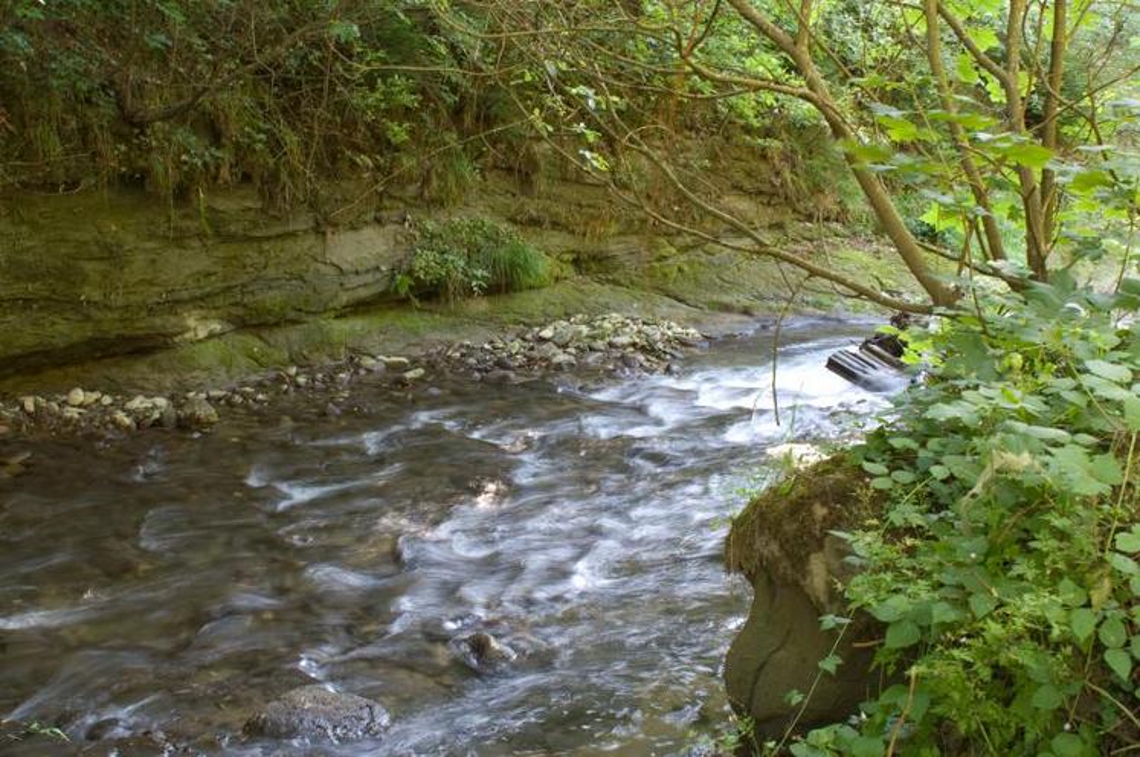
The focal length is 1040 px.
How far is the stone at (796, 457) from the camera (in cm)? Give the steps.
Endpoints: (766, 454), (828, 456)
Real span: about 21.9 cm
Apparent span = sqrt((828 - 766)^2 + (456 - 454)^2) = 62 px
Depth = focal length * real span / apparent span = 1040 * 21.9 / 62 = 367.4 cm
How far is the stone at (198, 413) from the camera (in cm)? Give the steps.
Endpoints: (177, 415), (218, 415)
Real span: about 30.9 cm
Apparent span = 218 - 177 = 41 px
Depth = focal length * real span / apparent span = 1040 * 30.9 / 41 = 783.8 cm
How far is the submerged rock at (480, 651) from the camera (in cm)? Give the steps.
Endpoints: (452, 644), (517, 655)
Real span: about 28.3 cm
Apparent span = sqrt((517 - 452)^2 + (655 - 644)^2) = 66 px
Depth = focal length * real span / apparent span = 1040 * 28.3 / 66 = 445.9 cm
